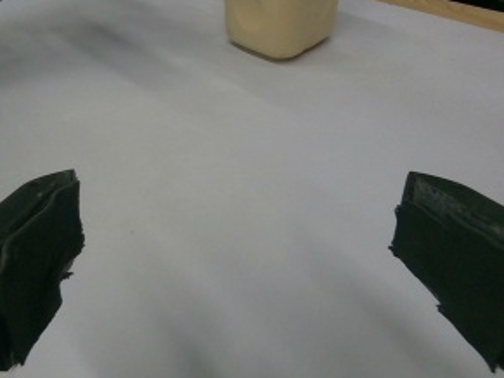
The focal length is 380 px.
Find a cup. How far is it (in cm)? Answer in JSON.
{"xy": [277, 6], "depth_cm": 29.2}
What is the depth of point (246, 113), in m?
0.283
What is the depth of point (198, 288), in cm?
18.5
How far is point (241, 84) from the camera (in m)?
0.312
